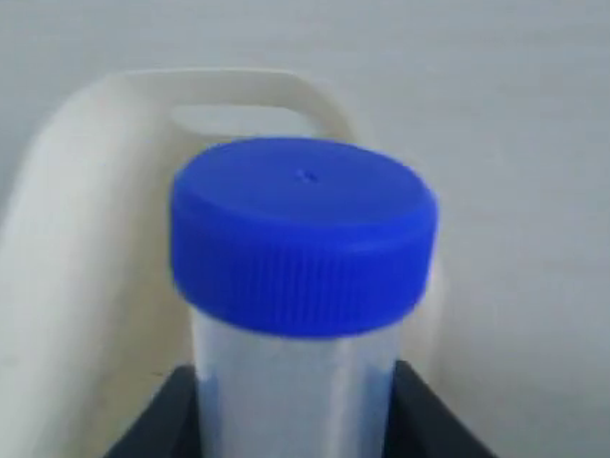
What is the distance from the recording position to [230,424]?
0.095 meters

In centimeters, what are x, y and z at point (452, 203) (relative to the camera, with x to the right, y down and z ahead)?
(8.0, -1.4, 38.6)

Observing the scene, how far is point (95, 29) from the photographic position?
55.6 centimetres

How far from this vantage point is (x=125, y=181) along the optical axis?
0.363m

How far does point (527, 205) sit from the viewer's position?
369mm

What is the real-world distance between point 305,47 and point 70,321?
23.4 cm

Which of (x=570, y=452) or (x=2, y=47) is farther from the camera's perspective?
(x=2, y=47)

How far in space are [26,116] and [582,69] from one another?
1.326 ft

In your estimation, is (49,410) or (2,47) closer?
(49,410)

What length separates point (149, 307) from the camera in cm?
40.2

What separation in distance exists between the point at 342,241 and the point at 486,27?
0.376 meters

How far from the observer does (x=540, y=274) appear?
13.96 inches

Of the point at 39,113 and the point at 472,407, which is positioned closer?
the point at 472,407

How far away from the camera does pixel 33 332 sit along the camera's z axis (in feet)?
1.086

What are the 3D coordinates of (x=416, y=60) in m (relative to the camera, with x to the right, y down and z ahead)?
(0.067, -0.102, 0.429)

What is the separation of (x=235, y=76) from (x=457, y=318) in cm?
16.7

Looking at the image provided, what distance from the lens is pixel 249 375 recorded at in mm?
91

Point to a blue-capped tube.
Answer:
(302, 342)
